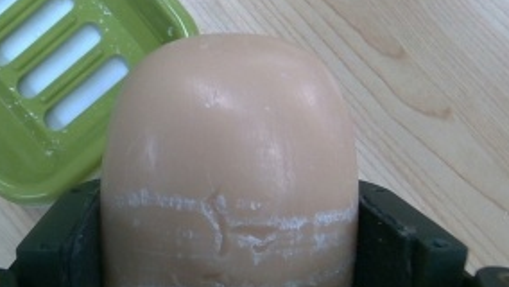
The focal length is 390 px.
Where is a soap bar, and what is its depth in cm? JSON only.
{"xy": [230, 196], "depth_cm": 7.2}
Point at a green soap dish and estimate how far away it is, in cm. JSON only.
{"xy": [13, 52], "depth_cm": 15.9}
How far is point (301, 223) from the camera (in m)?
0.074
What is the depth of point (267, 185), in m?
0.072
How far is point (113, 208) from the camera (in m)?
0.079
